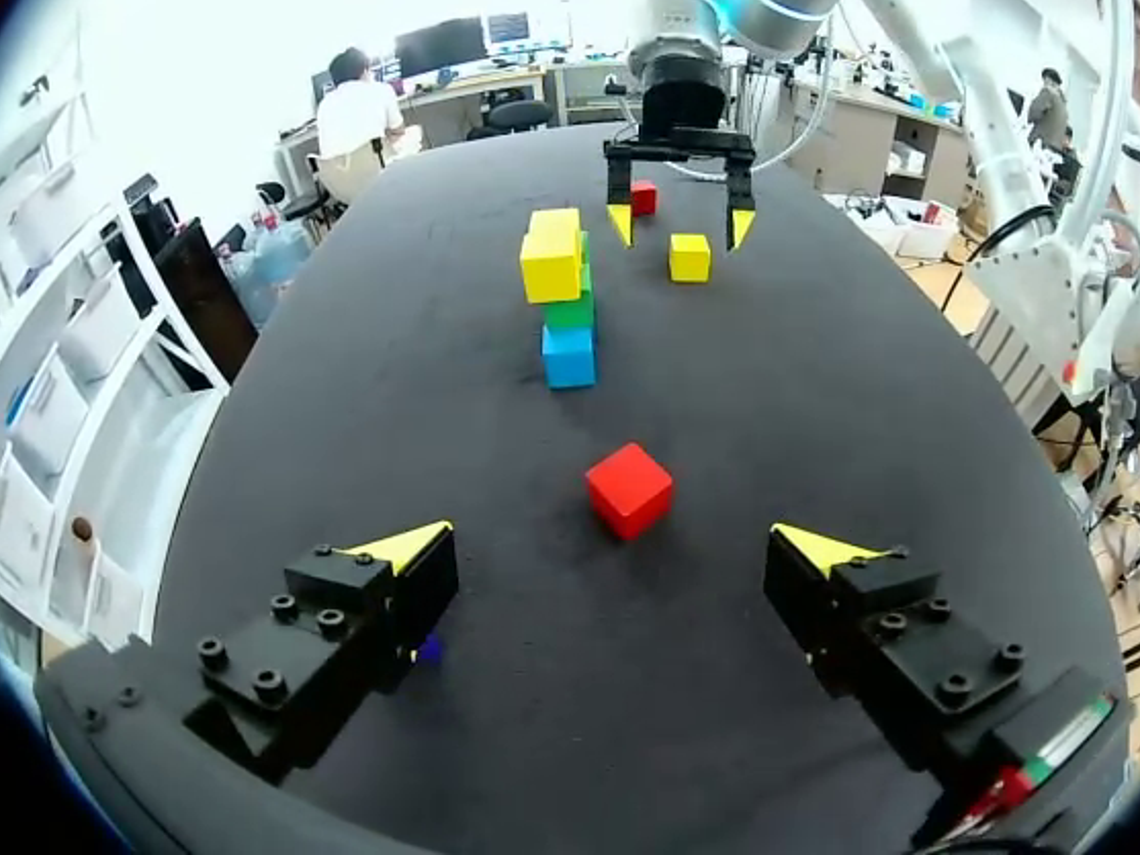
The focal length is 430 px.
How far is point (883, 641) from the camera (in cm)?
5.0
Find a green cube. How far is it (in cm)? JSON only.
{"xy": [574, 313], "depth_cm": 26.4}
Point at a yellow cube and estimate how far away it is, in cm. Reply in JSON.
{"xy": [551, 266], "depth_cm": 22.8}
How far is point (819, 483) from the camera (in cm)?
21.8
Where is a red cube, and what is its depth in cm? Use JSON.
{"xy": [627, 485], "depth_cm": 19.4}
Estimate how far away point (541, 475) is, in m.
0.23
